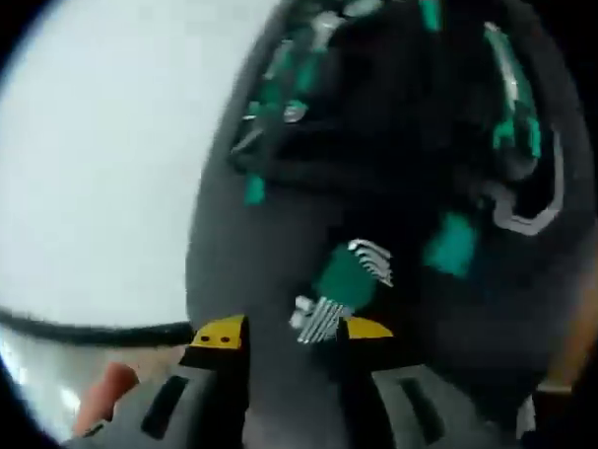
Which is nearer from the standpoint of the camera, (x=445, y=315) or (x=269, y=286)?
(x=445, y=315)

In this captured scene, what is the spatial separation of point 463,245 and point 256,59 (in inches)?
19.40

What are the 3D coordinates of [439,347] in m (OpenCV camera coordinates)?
(0.106, 0.093, 0.110)

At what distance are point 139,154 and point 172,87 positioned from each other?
188mm

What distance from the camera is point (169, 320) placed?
49.3 cm

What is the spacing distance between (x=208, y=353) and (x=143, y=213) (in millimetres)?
486

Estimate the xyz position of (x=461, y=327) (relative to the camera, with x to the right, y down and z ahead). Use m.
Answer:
(0.115, 0.073, 0.101)

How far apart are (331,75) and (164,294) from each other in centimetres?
61.6

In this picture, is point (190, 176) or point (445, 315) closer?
point (445, 315)

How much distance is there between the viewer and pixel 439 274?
120 millimetres

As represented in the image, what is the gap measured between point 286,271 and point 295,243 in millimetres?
35

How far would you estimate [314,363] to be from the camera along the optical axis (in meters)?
0.19

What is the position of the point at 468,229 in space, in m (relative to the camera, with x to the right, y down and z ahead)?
(0.110, 0.003, 0.103)

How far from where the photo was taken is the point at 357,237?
0.17 metres

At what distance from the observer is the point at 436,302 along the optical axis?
12.0 cm

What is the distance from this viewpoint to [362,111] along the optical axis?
0.14 meters

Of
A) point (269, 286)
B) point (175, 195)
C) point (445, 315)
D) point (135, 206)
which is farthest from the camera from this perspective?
point (175, 195)

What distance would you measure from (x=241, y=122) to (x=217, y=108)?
269 mm

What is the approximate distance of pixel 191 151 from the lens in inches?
18.12

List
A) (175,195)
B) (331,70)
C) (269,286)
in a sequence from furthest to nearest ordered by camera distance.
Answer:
(175,195), (269,286), (331,70)

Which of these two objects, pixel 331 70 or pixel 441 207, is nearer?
pixel 441 207

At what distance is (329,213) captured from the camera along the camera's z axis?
196 millimetres

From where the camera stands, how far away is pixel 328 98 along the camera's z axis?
0.17m
